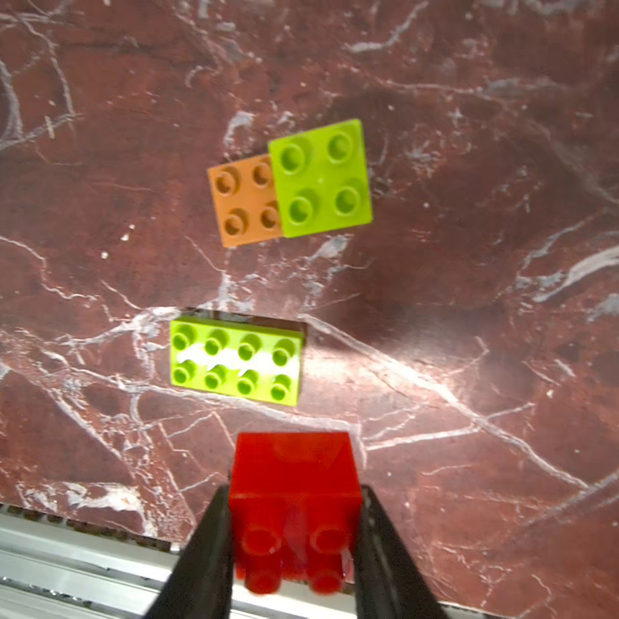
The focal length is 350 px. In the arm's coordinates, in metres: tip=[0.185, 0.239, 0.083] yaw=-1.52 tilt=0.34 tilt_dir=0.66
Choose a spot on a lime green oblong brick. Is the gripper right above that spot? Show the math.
Lime green oblong brick: at (237, 360)
Spot straight below the gripper: (294, 502)
Offset right in the image ≈ -0.040 m
Offset up in the image ≈ 0.014 m
Image right, in the arm's axes = (cos(yaw), sin(yaw)) = (cos(-1.52), sin(-1.52)) = (0.051, -0.999)
Image up, in the arm's axes = (-sin(yaw), cos(yaw)) = (0.999, 0.051)
Move = offset right × image right + offset up × image up = -0.040 × (0.051, -0.999) + 0.014 × (0.999, 0.051) = (0.012, 0.041) m
Goal = tip + move = (0.185, 0.239) + (0.012, 0.041) = (0.197, 0.280) m
Distance to move = √(0.012² + 0.041²) = 0.043 m
Lined up (within 0.02 m)? 0.043 ≥ 0.02, so no
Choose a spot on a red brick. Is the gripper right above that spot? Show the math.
Red brick: at (295, 472)
Spot straight below the gripper: (294, 502)
Offset right in the image ≈ 0.002 m
Offset up in the image ≈ 0.015 m
Image right, in the arm's axes = (cos(yaw), sin(yaw)) = (cos(-1.52), sin(-1.52)) = (0.051, -0.999)
Image up, in the arm's axes = (-sin(yaw), cos(yaw)) = (0.999, 0.051)
Move = offset right × image right + offset up × image up = 0.002 × (0.051, -0.999) + 0.015 × (0.999, 0.051) = (0.015, -0.001) m
Goal = tip + move = (0.185, 0.239) + (0.015, -0.001) = (0.200, 0.238) m
Distance to move = √(0.015² + (-0.001)²) = 0.015 m
Lined up (within 0.02 m)? 0.015 < 0.02, so yes
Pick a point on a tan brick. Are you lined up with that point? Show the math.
Tan brick: at (242, 201)
Spot straight below the gripper: (294, 502)
Offset right in the image ≈ -0.035 m
Offset up in the image ≈ 0.080 m
Image right, in the arm's axes = (cos(yaw), sin(yaw)) = (cos(-1.52), sin(-1.52)) = (0.051, -0.999)
Image up, in the arm's axes = (-sin(yaw), cos(yaw)) = (0.999, 0.051)
Move = offset right × image right + offset up × image up = -0.035 × (0.051, -0.999) + 0.080 × (0.999, 0.051) = (0.078, 0.039) m
Goal = tip + move = (0.185, 0.239) + (0.078, 0.039) = (0.263, 0.278) m
Distance to move = √(0.078² + 0.039²) = 0.087 m
Lined up (within 0.02 m)? 0.087 ≥ 0.02, so no
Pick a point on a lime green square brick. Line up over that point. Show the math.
Lime green square brick: at (319, 178)
Spot straight below the gripper: (294, 502)
Offset right in the image ≈ -0.001 m
Offset up in the image ≈ 0.085 m
Image right, in the arm's axes = (cos(yaw), sin(yaw)) = (cos(-1.52), sin(-1.52)) = (0.051, -0.999)
Image up, in the arm's axes = (-sin(yaw), cos(yaw)) = (0.999, 0.051)
Move = offset right × image right + offset up × image up = -0.001 × (0.051, -0.999) + 0.085 × (0.999, 0.051) = (0.085, 0.005) m
Goal = tip + move = (0.185, 0.239) + (0.085, 0.005) = (0.270, 0.244) m
Distance to move = √(0.085² + 0.005²) = 0.085 m
Lined up before the move (within 0.02 m)? 0.085 ≥ 0.02, so no
